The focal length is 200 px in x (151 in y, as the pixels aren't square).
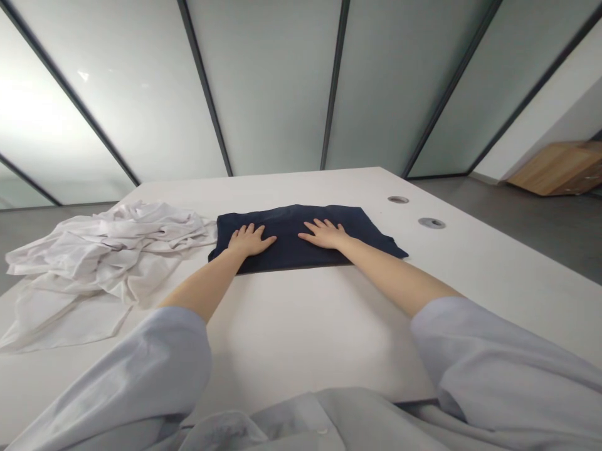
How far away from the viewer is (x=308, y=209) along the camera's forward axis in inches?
25.42

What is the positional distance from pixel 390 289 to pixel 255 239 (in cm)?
31.5

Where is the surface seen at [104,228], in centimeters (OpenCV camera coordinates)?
(-43.9, 0.9, 38.4)

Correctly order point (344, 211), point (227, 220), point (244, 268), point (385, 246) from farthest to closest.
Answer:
1. point (344, 211)
2. point (227, 220)
3. point (385, 246)
4. point (244, 268)

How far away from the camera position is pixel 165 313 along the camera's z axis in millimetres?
232

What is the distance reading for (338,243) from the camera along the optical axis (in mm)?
461

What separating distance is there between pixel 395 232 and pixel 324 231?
0.660 feet

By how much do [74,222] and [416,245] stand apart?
2.792ft

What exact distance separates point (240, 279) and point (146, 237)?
0.847ft

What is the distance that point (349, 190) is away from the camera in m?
0.843

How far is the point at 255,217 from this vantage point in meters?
0.605

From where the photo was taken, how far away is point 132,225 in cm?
38.2

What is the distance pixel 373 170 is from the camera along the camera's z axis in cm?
108.6

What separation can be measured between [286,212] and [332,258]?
0.824 feet

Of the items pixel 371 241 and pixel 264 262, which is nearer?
pixel 264 262

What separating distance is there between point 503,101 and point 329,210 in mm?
2754

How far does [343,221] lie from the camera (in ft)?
2.003

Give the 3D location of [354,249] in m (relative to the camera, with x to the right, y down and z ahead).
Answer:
(0.110, 0.068, 0.425)

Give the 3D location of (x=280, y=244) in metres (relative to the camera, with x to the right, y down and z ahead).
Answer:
(-0.055, 0.065, 0.505)

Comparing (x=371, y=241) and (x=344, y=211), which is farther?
(x=344, y=211)

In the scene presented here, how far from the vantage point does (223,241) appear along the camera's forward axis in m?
0.490

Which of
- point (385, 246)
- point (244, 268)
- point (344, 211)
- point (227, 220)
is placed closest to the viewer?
point (244, 268)
